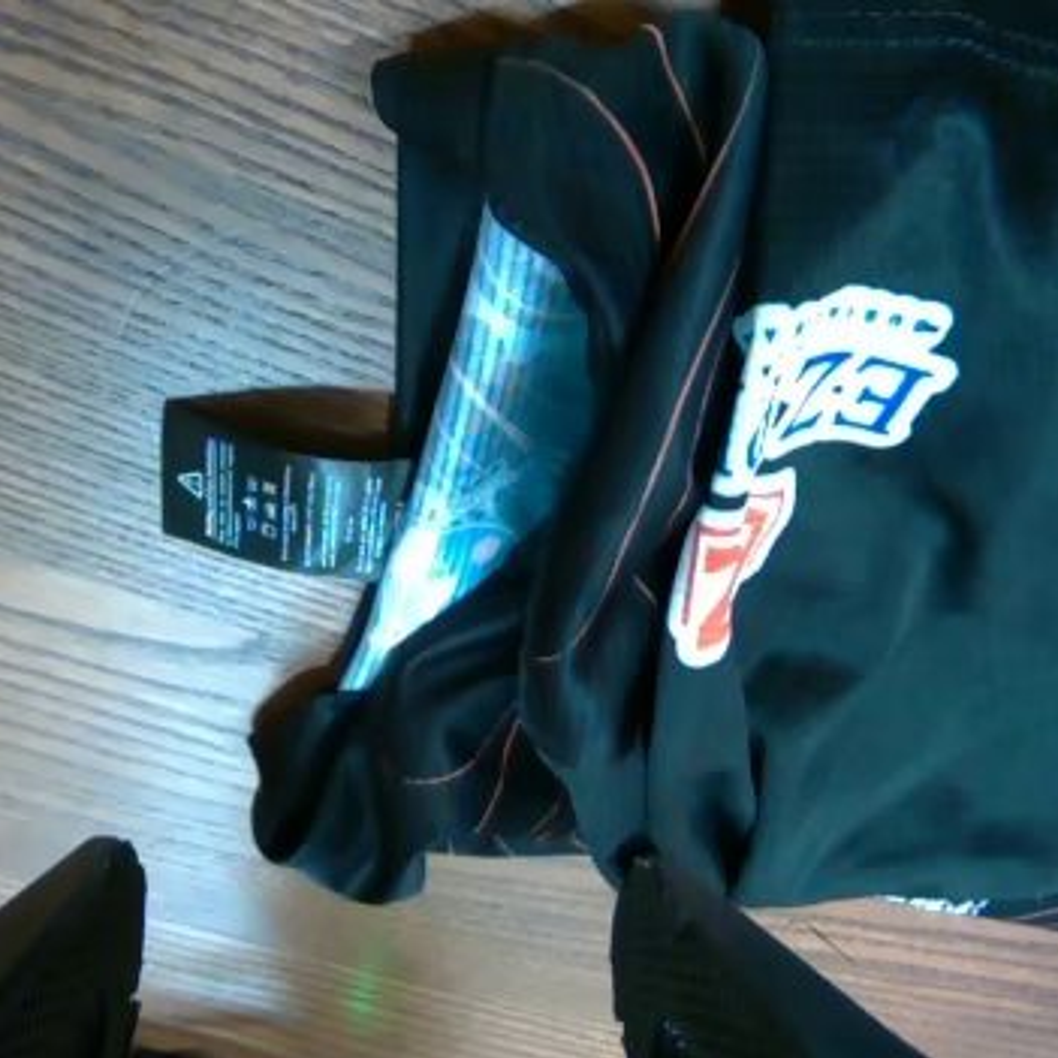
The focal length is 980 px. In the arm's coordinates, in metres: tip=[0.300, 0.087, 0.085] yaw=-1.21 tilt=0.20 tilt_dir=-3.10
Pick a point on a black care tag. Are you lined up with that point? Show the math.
Black care tag: pixel (293, 510)
Going straight down, the gripper lands at: (417, 434)
Error right in the picture ≈ -0.022 m
Error up in the picture ≈ -0.018 m
Picture right, in the arm's axes = (cos(yaw), sin(yaw)) = (cos(-1.21), sin(-1.21)) = (0.353, -0.936)
Picture up, in the arm's axes = (-sin(yaw), cos(yaw)) = (0.936, 0.353)
Move = error right * picture right + error up * picture up = -0.022 * (0.353, -0.936) + (-0.018) * (0.936, 0.353) = (-0.025, 0.014) m
Target = tip + move = (0.300, 0.087) + (-0.025, 0.014) = (0.275, 0.101) m
Length of the move = sqrt((-0.025)^2 + 0.014^2) = 0.029 m
Lined up (within 0.02 m)? 0.029 >= 0.02, so no
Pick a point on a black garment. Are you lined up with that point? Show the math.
Black garment: pixel (1017, 703)
Going straight down, the gripper lands at: (417, 434)
Error right in the picture ≈ 0.113 m
Error up in the picture ≈ -0.046 m
Picture right, in the arm's axes = (cos(yaw), sin(yaw)) = (cos(-1.21), sin(-1.21)) = (0.353, -0.936)
Picture up, in the arm's axes = (-sin(yaw), cos(yaw)) = (0.936, 0.353)
Move = error right * picture right + error up * picture up = 0.113 * (0.353, -0.936) + (-0.046) * (0.936, 0.353) = (-0.003, -0.122) m
Target = tip + move = (0.300, 0.087) + (-0.003, -0.122) = (0.297, -0.035) m
Length of the move = sqrt((-0.003)^2 + (-0.122)^2) = 0.122 m
Lined up (within 0.02 m)? 0.122 >= 0.02, so no
